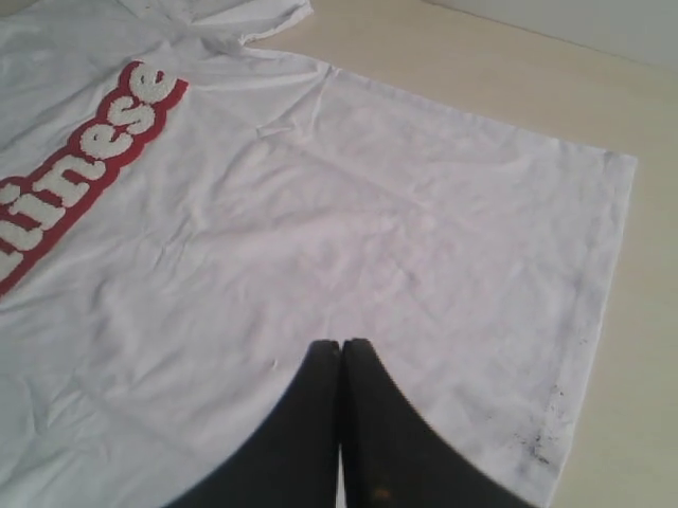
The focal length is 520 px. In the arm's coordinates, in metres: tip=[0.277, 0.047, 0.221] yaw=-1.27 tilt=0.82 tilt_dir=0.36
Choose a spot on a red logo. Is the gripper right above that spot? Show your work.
Red logo: at (43, 203)
Spot straight below the gripper: (353, 453)
Gap right in the image ~ -0.255 m
Gap up in the image ~ 0.189 m
Image right, in the arm's axes = (cos(yaw), sin(yaw)) = (cos(-1.27), sin(-1.27)) = (0.296, -0.955)
Image up, in the arm's axes = (-sin(yaw), cos(yaw)) = (0.955, 0.296)
Move = gap right * image right + gap up * image up = -0.255 * (0.296, -0.955) + 0.189 * (0.955, 0.296) = (0.105, 0.299) m
Goal = tip + move = (0.277, 0.047) + (0.105, 0.299) = (0.382, 0.346) m
Distance to move = sqrt(0.105**2 + 0.299**2) = 0.317 m
Lined up (within 0.02 m)? 0.317 >= 0.02, so no
